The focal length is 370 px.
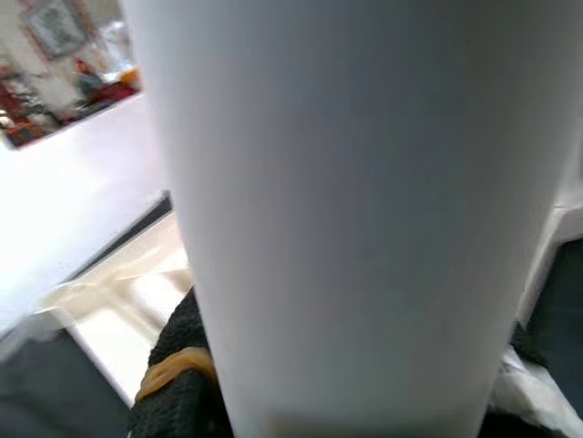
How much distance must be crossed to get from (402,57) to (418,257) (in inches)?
0.94

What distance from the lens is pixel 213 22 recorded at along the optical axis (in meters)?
0.040

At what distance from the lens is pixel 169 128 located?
5.2 cm

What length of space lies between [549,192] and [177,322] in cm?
6.5

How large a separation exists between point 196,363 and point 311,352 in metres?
0.022

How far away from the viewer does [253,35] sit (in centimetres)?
3.9

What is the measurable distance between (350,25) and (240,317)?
0.142ft

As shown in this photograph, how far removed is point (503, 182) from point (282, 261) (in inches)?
1.14

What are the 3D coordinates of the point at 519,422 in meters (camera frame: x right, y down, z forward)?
(0.039, 0.035, 0.062)

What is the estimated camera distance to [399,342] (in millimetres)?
53

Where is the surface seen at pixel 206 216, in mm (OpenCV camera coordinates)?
(-12, 0, 54)

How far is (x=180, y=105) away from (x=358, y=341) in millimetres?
41

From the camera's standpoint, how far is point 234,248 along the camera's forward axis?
5.3 cm

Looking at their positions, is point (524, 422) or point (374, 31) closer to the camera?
point (374, 31)

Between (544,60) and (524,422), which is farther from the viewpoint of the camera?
(524,422)

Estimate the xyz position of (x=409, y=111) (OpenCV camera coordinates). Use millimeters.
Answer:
(13, -11, 40)

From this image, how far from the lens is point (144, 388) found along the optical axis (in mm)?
62

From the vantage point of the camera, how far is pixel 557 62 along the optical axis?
1.57 inches

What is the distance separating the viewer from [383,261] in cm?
4.7

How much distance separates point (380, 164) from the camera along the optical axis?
4.2 centimetres
